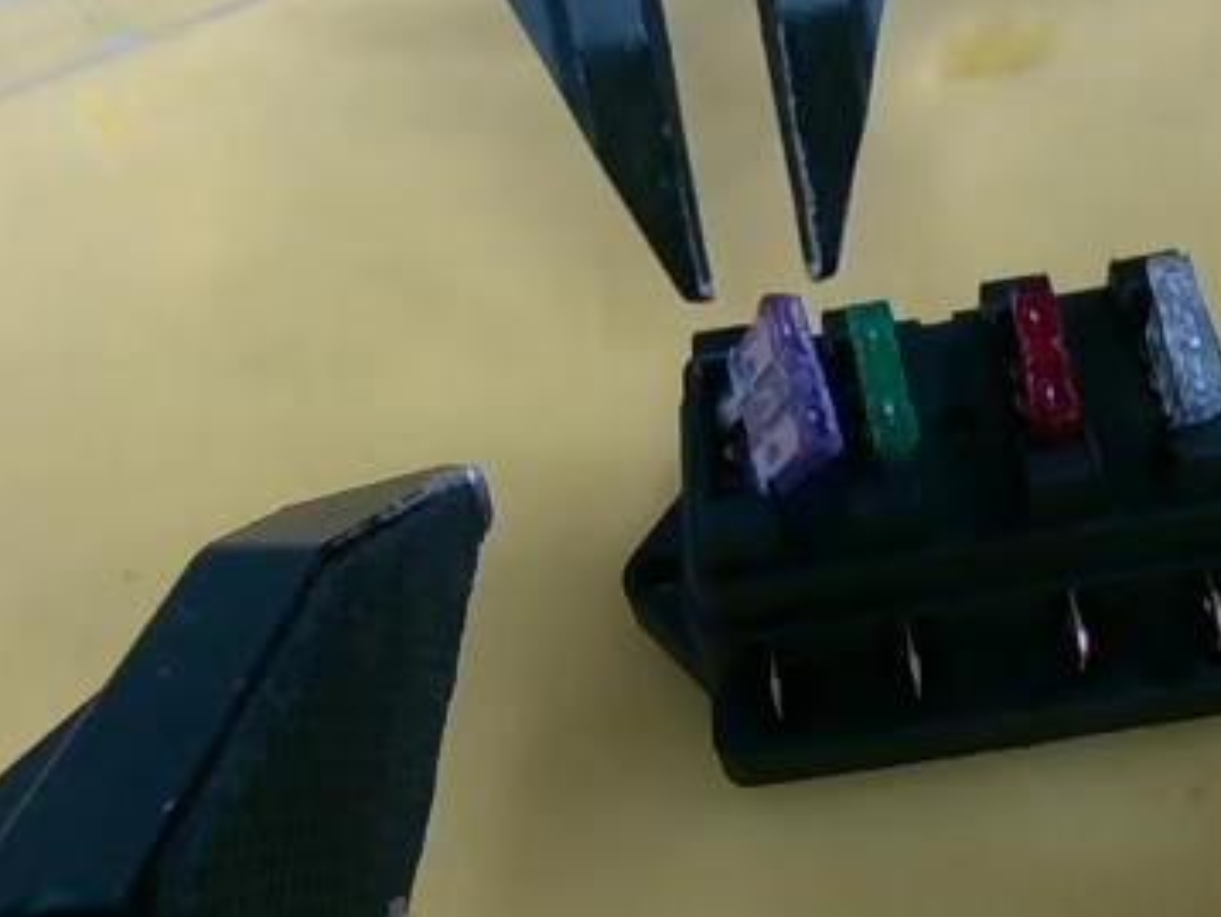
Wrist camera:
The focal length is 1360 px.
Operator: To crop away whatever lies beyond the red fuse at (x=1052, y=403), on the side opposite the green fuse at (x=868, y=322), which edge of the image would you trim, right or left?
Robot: right
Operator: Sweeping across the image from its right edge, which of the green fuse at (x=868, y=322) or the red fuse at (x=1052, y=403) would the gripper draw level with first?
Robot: the red fuse
